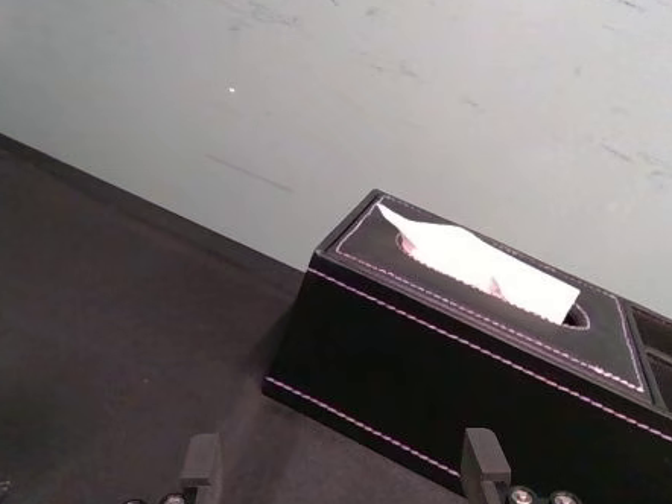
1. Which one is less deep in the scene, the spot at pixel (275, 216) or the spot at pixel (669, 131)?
the spot at pixel (669, 131)
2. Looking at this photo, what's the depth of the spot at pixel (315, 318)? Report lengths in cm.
around 31.0 cm
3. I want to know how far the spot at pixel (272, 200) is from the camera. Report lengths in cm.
around 74.6 cm
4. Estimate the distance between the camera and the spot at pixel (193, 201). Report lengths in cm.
around 77.9 cm
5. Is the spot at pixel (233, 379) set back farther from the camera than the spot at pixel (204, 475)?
yes
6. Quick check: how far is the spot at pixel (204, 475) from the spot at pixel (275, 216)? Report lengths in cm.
around 60.9 cm
